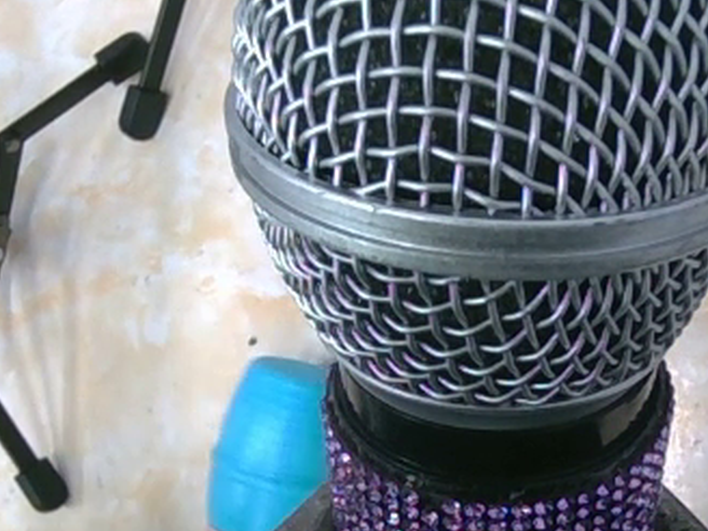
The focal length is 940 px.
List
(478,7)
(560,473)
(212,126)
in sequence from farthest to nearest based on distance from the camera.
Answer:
1. (212,126)
2. (560,473)
3. (478,7)

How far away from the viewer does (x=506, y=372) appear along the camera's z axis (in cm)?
7.9

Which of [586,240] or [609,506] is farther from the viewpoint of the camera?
[609,506]

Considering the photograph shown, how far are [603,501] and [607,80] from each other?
4.4cm

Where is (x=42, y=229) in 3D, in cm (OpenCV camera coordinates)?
(-13.3, -1.4, 44.1)

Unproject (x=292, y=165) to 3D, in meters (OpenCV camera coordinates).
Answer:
(-0.004, -0.007, 0.074)

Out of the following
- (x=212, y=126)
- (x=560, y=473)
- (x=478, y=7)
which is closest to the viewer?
(x=478, y=7)

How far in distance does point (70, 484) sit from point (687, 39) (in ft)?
1.301

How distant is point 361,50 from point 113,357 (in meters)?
0.363

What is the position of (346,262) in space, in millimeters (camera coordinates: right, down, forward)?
(0, 0, 74)

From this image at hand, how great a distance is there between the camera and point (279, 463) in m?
0.323

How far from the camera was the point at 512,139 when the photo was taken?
6.7cm

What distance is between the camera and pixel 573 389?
0.267 ft

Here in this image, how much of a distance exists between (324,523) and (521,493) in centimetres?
3.8

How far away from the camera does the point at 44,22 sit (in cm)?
45.3

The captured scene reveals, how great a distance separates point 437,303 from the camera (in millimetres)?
74

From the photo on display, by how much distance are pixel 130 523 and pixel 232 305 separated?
0.337ft

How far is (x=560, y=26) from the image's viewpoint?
2.60 inches

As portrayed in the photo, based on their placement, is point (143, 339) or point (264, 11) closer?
point (264, 11)

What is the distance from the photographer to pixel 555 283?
0.235 feet

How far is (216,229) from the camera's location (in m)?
0.395

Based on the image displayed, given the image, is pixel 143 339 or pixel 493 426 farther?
pixel 143 339
